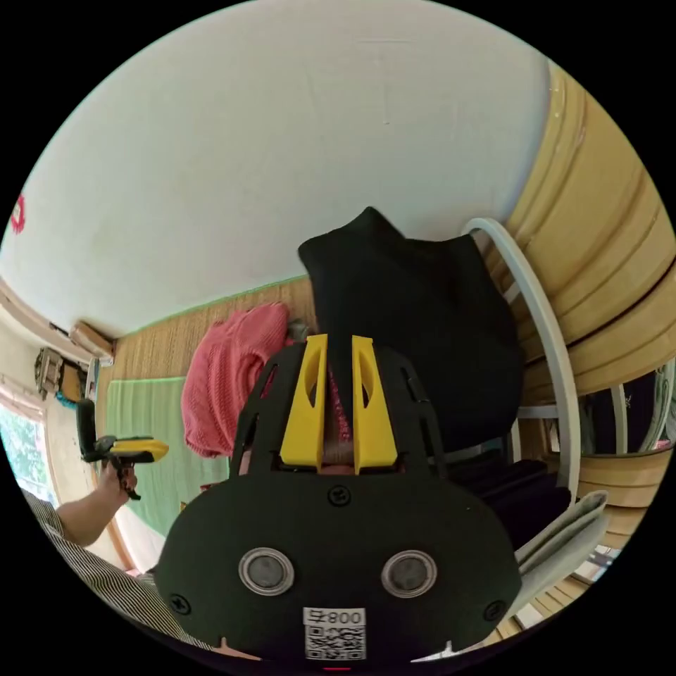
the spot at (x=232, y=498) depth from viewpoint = 41 mm
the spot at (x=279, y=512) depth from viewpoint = 39 mm
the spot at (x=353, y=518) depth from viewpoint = 39 mm
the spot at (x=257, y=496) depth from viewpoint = 43 mm
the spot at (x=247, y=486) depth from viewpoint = 44 mm
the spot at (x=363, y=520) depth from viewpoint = 39 mm
